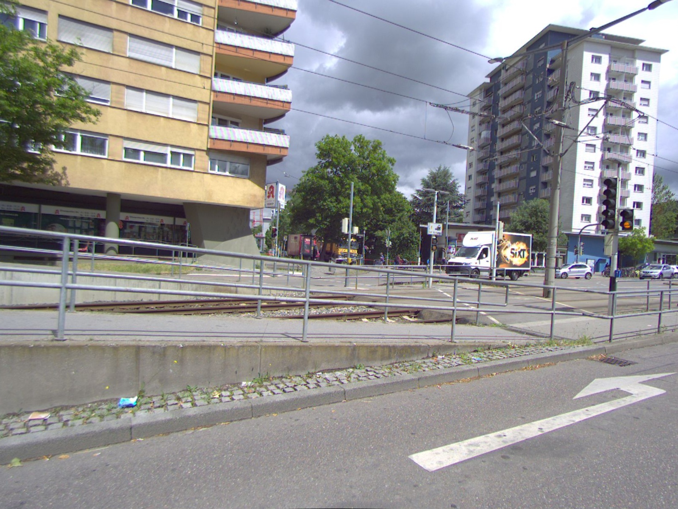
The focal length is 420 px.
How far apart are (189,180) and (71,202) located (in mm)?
7282

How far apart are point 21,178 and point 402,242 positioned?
4913 centimetres

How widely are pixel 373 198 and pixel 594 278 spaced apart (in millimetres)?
17404

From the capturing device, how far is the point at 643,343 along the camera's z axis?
24.4 feet

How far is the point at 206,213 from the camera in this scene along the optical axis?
26658 millimetres

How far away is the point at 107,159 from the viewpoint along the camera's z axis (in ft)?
75.4

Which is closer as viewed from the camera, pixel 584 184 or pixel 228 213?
pixel 228 213

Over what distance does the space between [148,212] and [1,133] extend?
1140 centimetres

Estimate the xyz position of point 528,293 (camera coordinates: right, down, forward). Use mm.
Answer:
(7156, 1409, 15739)

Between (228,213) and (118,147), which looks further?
(228,213)

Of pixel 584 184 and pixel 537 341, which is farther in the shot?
pixel 584 184

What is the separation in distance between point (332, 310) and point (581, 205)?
70743 mm

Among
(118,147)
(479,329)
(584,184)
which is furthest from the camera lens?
(584,184)

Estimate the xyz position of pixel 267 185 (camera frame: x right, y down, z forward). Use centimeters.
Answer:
(-460, -426, 2681)

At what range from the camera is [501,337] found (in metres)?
6.69

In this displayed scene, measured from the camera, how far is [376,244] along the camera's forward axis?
66102mm

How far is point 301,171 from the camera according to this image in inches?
1357

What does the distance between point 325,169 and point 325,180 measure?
877 mm

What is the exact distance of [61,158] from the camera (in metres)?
22.0

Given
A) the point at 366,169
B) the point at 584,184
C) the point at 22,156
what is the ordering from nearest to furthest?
the point at 22,156 < the point at 366,169 < the point at 584,184

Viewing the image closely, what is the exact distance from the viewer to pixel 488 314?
10.3 m

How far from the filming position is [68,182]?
873 inches

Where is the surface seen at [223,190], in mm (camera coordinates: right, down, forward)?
(-7128, -3805, 25882)
